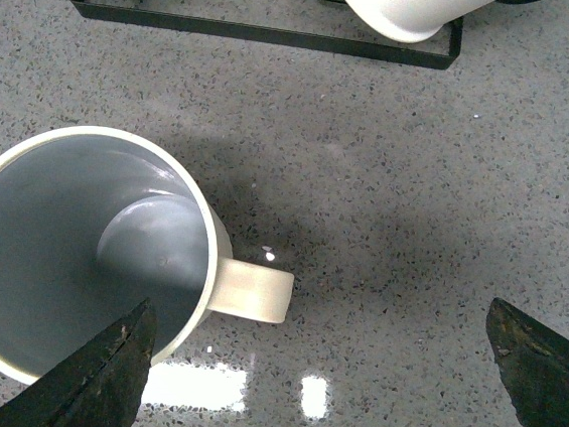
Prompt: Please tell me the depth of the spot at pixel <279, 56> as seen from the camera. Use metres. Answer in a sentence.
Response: The depth of the spot at pixel <279, 56> is 0.238 metres.

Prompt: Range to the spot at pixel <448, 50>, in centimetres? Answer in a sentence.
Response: In camera coordinates, the spot at pixel <448, 50> has a depth of 24.0 centimetres.

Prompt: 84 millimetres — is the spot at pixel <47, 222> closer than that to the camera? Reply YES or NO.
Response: NO.

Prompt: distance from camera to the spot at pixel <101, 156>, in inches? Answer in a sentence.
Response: The spot at pixel <101, 156> lies at roughly 5.7 inches from the camera.

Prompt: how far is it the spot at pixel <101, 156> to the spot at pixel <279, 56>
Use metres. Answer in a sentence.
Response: The estimated distance from the spot at pixel <279, 56> to the spot at pixel <101, 156> is 0.134 metres.

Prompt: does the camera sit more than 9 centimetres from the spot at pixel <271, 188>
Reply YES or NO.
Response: YES.

